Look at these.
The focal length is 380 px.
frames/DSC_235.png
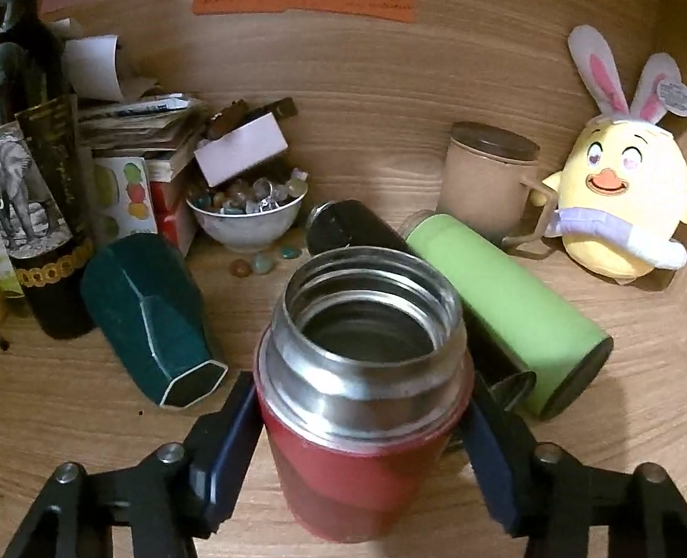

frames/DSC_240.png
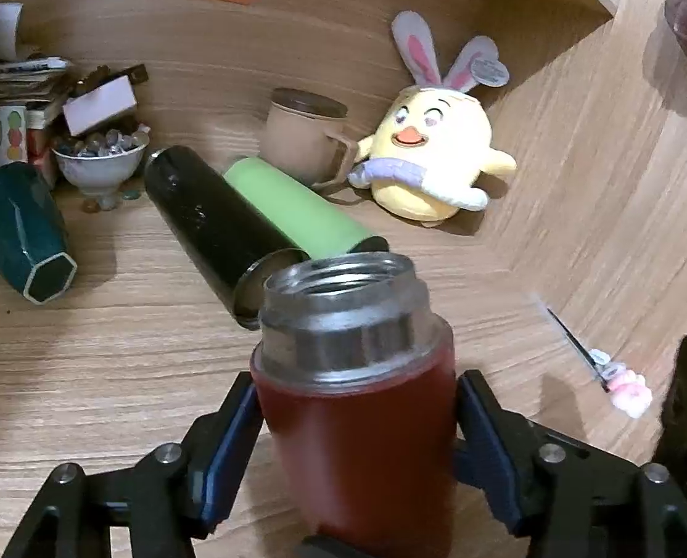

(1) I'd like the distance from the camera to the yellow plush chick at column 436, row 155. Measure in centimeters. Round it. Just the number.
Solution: 40
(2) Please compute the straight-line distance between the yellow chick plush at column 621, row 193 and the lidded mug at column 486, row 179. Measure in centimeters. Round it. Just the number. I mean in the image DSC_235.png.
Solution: 14
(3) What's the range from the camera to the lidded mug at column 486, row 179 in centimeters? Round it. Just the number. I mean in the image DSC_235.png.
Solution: 31
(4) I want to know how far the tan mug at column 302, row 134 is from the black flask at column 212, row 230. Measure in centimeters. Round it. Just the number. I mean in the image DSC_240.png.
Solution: 19
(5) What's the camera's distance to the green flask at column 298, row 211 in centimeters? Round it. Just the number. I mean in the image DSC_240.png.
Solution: 29
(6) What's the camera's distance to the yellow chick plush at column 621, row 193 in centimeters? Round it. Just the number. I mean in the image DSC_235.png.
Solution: 28
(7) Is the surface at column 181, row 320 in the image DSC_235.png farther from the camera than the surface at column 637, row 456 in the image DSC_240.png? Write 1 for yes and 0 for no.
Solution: 0
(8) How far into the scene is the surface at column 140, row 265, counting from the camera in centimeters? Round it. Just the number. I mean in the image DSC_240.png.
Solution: 27
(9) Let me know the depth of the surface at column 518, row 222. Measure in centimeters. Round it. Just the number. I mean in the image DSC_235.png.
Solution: 33
